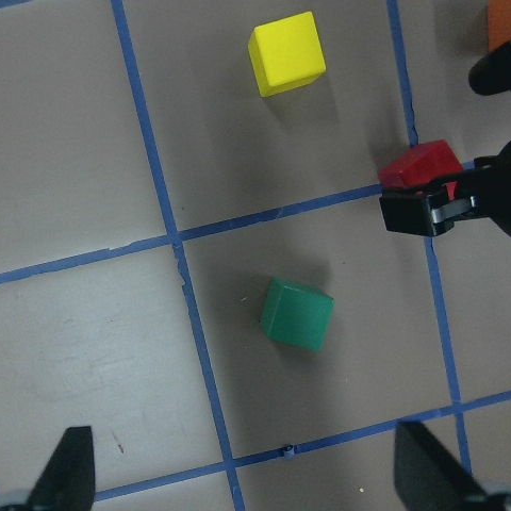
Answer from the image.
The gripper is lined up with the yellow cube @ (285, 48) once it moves 5.4 cm right and 20.0 cm up.
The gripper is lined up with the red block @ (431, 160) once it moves 18.1 cm right and 11.0 cm up.
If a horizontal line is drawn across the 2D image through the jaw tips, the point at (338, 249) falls above it.
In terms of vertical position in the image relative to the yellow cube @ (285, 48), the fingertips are further down.
